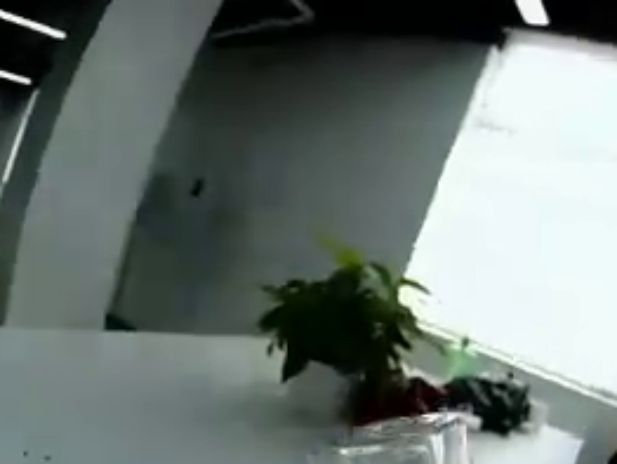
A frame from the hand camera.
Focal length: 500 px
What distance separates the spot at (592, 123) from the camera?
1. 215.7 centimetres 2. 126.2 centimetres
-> 1
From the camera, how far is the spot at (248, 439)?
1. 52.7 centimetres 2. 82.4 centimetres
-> 2
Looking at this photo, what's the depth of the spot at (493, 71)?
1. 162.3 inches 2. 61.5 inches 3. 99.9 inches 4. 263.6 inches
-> 3
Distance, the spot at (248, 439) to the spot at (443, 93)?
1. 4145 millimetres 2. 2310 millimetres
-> 2
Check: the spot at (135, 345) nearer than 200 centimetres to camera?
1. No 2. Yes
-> 2
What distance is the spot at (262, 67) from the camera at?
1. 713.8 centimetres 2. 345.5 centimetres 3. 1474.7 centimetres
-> 2
